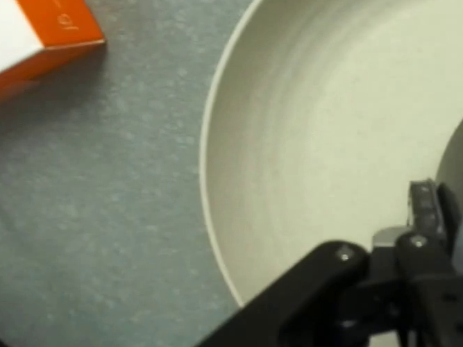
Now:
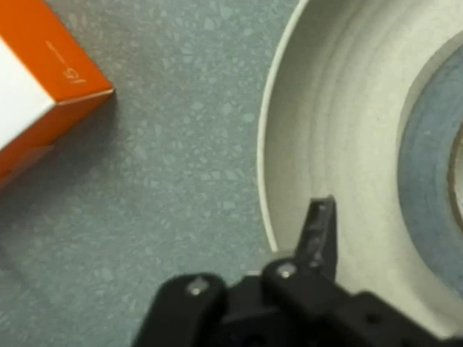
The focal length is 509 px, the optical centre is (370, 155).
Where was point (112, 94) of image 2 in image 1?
[103, 44]
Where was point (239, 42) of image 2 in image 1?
[232, 19]
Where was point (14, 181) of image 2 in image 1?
out of view
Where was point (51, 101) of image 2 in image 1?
[40, 45]
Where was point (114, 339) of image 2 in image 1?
[69, 271]
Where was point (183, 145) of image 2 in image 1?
[163, 106]
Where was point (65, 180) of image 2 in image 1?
[46, 116]
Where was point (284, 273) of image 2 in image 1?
on the gripper
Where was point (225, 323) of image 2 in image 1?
on the gripper
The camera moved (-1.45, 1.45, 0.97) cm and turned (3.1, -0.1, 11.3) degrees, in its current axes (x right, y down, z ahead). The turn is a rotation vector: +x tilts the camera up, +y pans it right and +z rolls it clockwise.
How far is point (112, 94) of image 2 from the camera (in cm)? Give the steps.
Match in image 1: (103, 44)
Lens distortion: small
With the camera's turn undone = (103, 44) rotated by (-3.1, 0.1, -11.3) degrees = (92, 126)
Disparity in y = 126 - 94 = 32 px
Pixels from centre = 126 - 155 = -29 px
Depth = (focal length * move down - pixels from centre * move ahead) / disparity = (509 * 1.45 - (-29) * 0.97) / 32 = (738.05 - (-28.13)) / 32 = 766.18 / 32 = 23.9 cm
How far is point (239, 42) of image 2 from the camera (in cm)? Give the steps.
Match in image 1: (232, 19)
Lens distortion: small
With the camera's turn undone = (232, 19) rotated by (-3.1, 0.1, -11.3) degrees = (214, 77)
Disparity in y = 77 - 42 = 35 px
Pixels from centre = 77 - 155 = -78 px
Depth = (focal length * move down - pixels from centre * move ahead) / disparity = (509 * 1.45 - (-78) * 0.97) / 35 = (738.05 - (-75.66)) / 35 = 813.71 / 35 = 23.2 cm
